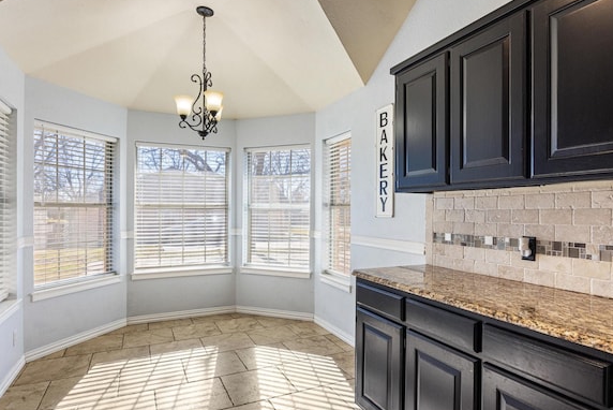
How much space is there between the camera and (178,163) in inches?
192

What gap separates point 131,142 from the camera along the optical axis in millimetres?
4581

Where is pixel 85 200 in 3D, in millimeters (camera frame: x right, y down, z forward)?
(-2452, -51, 4145)

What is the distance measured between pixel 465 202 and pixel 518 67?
3.20ft

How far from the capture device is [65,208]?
3.95 metres

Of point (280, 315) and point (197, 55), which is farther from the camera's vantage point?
point (280, 315)

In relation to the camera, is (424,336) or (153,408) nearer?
(424,336)

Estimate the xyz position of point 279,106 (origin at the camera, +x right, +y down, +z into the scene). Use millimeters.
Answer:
(-339, -1216, 4659)

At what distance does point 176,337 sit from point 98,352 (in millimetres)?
757

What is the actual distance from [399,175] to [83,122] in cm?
342

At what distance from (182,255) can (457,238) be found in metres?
3.60

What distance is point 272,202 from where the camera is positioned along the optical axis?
495 cm

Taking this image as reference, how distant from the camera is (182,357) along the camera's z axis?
139 inches

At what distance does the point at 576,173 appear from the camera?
4.94ft

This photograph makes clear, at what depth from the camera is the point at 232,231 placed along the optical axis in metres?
5.12

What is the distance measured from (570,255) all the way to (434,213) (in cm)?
97

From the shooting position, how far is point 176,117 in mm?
4797

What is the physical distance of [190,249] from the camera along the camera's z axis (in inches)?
195

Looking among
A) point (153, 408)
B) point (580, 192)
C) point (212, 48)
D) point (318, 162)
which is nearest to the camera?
point (580, 192)

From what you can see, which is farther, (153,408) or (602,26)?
(153,408)

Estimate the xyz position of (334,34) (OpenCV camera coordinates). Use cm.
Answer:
(24, -144, 320)

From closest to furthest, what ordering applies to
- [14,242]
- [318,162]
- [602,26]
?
[602,26], [14,242], [318,162]

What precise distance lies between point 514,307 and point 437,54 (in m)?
1.47
